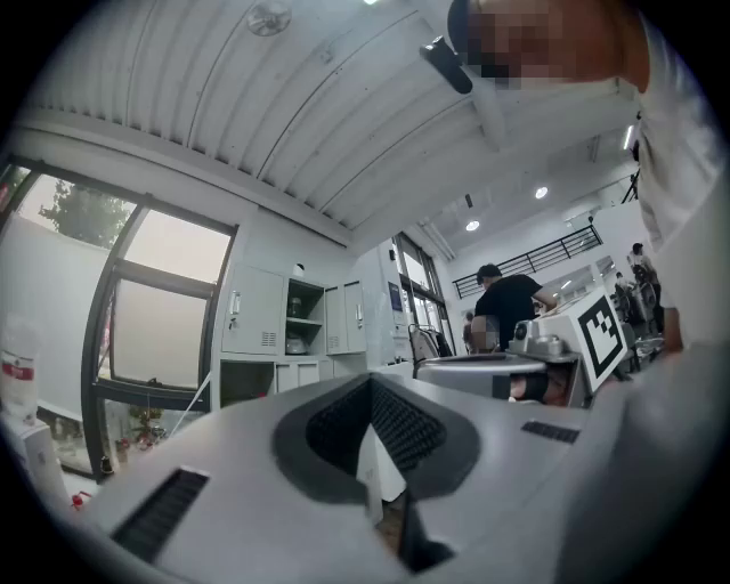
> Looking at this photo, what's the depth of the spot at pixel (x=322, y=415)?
0.06 m
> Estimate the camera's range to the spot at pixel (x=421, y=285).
4.31 m
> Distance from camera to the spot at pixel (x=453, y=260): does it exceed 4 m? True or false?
true
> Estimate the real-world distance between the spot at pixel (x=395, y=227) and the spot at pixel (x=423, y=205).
0.38 m
